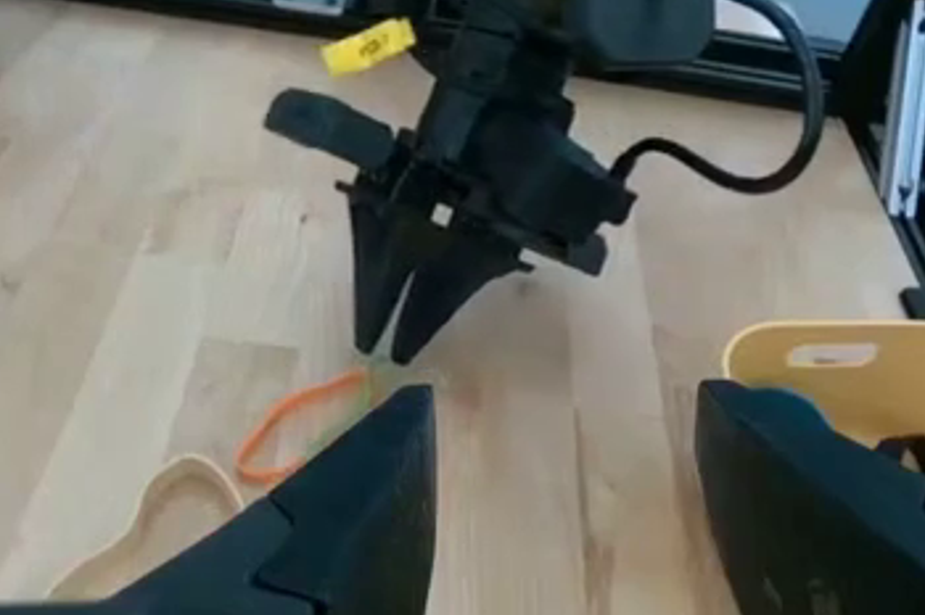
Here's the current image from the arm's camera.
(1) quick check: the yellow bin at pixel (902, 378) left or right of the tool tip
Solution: Right.
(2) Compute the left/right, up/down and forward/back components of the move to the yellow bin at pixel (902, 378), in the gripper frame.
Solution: Right 18.9 cm, down 13.7 cm, forward 26.7 cm.
